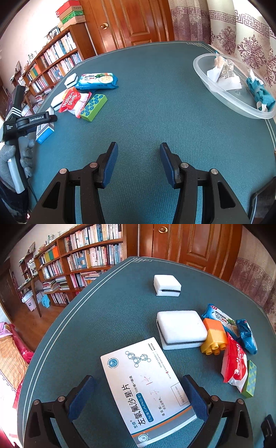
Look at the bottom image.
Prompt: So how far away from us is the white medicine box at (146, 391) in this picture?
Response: 0.090 metres

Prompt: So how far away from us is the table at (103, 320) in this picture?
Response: 0.160 metres

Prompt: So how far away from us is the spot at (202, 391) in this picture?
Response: 0.074 metres

